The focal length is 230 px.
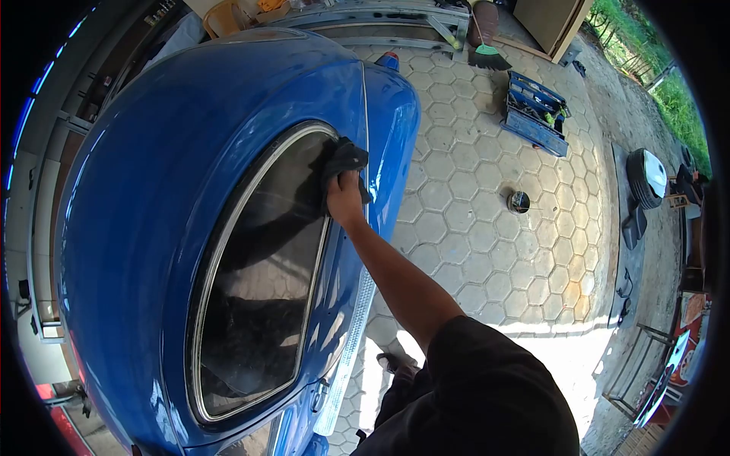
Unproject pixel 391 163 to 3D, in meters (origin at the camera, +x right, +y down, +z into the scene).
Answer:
(0.102, -0.259, 0.787)

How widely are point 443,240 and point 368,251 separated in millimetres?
1036

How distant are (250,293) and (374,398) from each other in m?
1.745

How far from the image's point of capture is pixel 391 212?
0.895 meters

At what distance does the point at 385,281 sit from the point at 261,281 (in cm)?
210.2

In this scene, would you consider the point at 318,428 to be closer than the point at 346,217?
No

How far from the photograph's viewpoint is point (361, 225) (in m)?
0.471

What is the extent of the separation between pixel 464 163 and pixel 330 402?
1.723 metres

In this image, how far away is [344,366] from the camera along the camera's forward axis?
1174mm

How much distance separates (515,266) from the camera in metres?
1.275

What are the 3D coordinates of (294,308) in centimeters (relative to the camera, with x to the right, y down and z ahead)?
(-15.3, 15.9, 49.1)

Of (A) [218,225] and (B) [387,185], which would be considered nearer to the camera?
(A) [218,225]

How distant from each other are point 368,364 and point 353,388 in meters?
0.228

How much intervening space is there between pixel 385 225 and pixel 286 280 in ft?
4.404

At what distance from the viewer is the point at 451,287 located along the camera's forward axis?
52.94 inches

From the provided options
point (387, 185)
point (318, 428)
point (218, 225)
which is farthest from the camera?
point (318, 428)

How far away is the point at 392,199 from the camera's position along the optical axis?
84.9cm

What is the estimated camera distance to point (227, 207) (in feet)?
0.964

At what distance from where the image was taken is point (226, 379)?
312 mm

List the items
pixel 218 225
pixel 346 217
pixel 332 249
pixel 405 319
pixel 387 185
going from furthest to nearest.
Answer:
pixel 387 185 → pixel 332 249 → pixel 346 217 → pixel 405 319 → pixel 218 225

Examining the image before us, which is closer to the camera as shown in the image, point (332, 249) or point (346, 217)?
point (346, 217)

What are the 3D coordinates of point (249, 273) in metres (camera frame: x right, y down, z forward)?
(-1.240, 0.392, 2.318)

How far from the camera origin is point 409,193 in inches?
55.96
